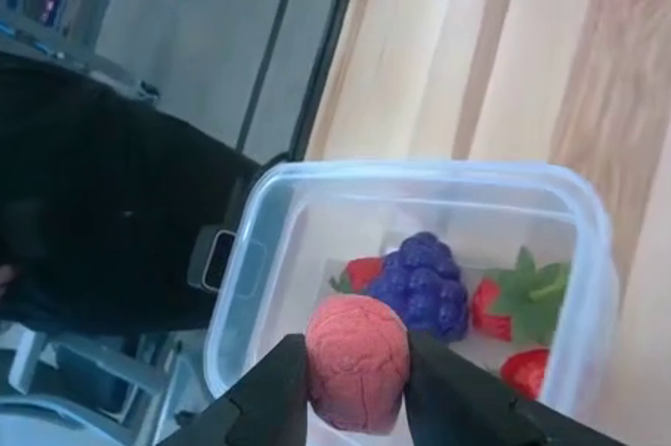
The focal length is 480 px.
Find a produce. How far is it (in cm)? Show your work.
Location: (519, 294)
Edge pixels: (506, 339), (531, 254)
Apparent size = √((531 - 506)² + (339 - 254)²) = 89 px
Physical size ≈ 3.7 cm
Distance from the camera = focal length · physical size / apparent size = 480 · 3.7 / 89 = 20.0 cm
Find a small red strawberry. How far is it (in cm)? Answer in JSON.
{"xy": [364, 268], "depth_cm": 25.7}
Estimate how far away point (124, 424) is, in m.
1.29
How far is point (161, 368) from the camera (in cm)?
134.9
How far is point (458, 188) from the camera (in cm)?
17.1
